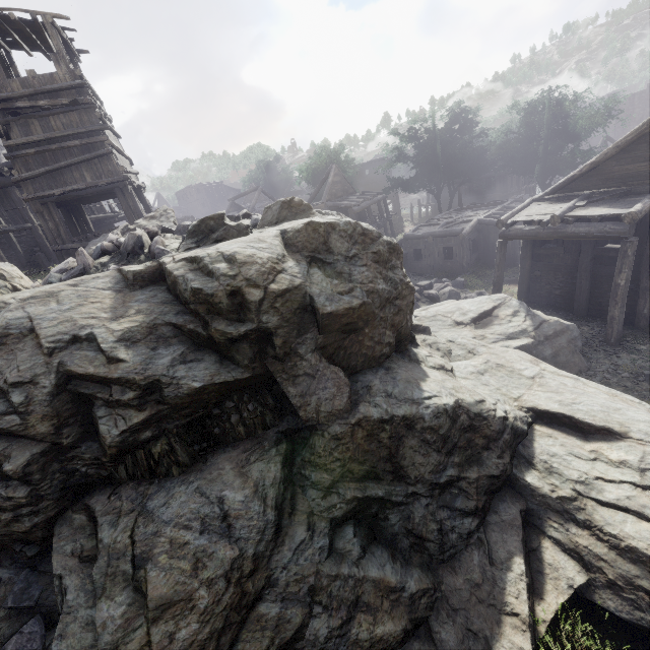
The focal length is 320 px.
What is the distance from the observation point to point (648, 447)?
6051mm

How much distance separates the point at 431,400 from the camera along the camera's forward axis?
20.9 feet

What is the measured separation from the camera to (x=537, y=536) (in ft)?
19.2

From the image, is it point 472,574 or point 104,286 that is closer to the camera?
point 472,574

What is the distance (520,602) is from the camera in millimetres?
4895

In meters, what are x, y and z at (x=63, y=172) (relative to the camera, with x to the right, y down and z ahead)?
(-10.40, -6.08, 12.93)

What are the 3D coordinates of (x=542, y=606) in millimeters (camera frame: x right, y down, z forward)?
(3386, 4380, 5051)

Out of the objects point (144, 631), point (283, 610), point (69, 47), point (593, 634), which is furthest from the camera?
point (69, 47)

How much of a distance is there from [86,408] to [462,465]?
7.08 m

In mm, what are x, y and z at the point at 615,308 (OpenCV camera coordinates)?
(10275, -592, 11477)

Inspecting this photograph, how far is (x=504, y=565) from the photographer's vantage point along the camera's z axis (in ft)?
17.5

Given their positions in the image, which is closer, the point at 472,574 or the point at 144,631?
the point at 144,631

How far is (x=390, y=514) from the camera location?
598 cm

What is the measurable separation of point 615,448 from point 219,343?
779cm

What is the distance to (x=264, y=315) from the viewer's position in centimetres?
566

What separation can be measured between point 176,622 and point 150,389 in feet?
10.5

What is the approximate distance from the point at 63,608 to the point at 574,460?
8.87 metres

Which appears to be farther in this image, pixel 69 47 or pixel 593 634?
pixel 69 47

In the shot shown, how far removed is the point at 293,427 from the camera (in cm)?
641

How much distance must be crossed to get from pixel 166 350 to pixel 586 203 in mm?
15257

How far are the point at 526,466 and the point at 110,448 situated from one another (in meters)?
7.78

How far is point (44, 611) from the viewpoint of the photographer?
18.2ft

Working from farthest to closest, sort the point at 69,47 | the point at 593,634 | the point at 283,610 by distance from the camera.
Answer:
the point at 69,47 > the point at 593,634 > the point at 283,610
